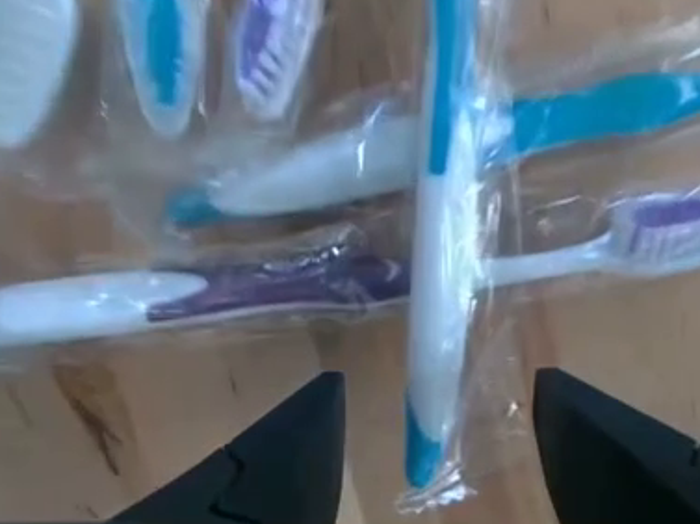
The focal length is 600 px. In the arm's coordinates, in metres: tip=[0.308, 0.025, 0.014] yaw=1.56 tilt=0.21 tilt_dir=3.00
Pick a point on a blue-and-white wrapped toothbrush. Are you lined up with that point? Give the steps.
Blue-and-white wrapped toothbrush: at (426, 235)
Spot straight below the gripper: (451, 389)
Offset right in the image ≈ -0.005 m
Offset up in the image ≈ 0.028 m
Image right, in the arm's axes = (cos(yaw), sin(yaw)) = (cos(1.56), sin(1.56)) = (0.011, 1.000)
Image up, in the arm's axes = (-sin(yaw), cos(yaw)) = (-1.000, 0.011)
Move = offset right · image right + offset up · image up = -0.005 · (0.011, 1.000) + 0.028 · (-1.000, 0.011) = (-0.028, -0.005) m
New position = tip + move = (0.308, 0.025) + (-0.028, -0.005) = (0.280, 0.020) m
Length of the move = √((-0.028)² + (-0.005)²) = 0.028 m
Lined up (within 0.02 m)? 0.028 ≥ 0.02, so no
